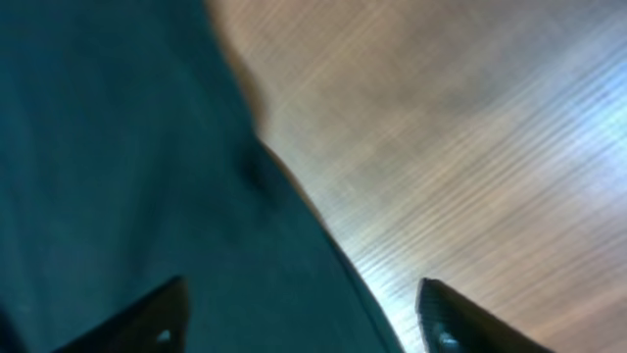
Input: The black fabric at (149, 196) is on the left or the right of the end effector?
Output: left
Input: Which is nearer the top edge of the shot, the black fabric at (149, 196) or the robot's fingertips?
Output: the black fabric at (149, 196)
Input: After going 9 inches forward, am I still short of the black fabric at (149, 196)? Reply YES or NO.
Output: NO
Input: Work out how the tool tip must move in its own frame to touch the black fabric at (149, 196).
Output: left 4.4 inches / down 1.3 inches / forward 4.7 inches
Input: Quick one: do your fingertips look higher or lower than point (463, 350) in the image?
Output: higher
